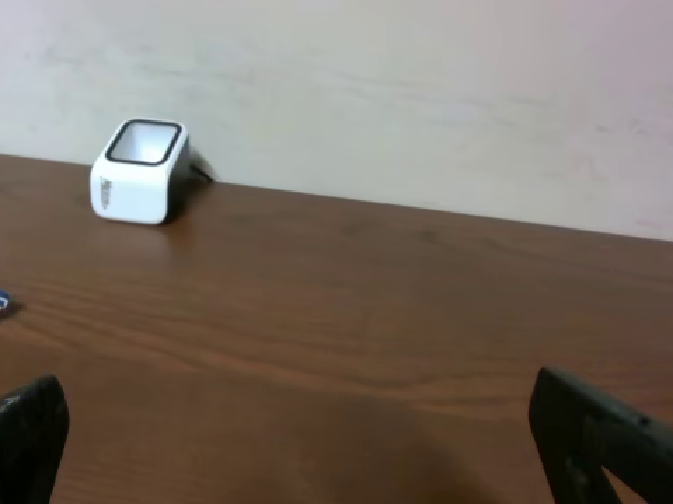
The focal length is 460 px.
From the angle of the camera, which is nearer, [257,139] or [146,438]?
[146,438]

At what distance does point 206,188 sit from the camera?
0.577 metres

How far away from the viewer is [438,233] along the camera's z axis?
1.778 ft

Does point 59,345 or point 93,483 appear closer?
point 93,483

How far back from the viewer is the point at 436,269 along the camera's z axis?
47.4 centimetres

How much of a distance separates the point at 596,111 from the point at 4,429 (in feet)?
1.957

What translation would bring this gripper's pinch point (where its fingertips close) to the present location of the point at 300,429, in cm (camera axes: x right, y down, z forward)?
(-1.3, 7.8, 19.3)

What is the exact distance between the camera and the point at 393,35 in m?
0.495

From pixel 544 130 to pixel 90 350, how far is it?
1.688ft

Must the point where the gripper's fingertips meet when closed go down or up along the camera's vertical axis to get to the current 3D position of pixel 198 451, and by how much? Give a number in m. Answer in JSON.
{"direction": "down", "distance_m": 0.084}

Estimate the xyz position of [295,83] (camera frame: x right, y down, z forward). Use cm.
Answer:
(-4.9, -19.6, 52.4)

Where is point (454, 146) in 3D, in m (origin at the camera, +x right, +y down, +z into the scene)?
(0.138, -0.125, 0.550)

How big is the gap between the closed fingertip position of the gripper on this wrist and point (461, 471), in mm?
226

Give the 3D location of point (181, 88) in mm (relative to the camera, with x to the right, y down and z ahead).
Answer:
(-188, -198, 533)

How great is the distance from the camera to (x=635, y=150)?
545mm

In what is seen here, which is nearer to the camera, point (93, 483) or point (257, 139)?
point (93, 483)

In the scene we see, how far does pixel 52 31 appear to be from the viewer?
1.674ft

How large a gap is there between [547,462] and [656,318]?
1.416 ft

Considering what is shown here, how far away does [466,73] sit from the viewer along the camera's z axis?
511 mm

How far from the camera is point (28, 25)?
0.508 meters

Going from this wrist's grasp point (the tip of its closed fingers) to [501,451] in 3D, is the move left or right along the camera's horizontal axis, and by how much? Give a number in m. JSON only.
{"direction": "right", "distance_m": 0.112}

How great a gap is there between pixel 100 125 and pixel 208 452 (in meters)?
0.473

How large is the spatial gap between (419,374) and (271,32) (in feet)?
1.286

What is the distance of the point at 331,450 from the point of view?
0.278 meters

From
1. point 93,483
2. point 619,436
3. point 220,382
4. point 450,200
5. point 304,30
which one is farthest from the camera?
point 450,200

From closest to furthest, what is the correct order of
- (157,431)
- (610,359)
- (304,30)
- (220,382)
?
(157,431) < (220,382) < (610,359) < (304,30)

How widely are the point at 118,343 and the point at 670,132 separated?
0.602 meters
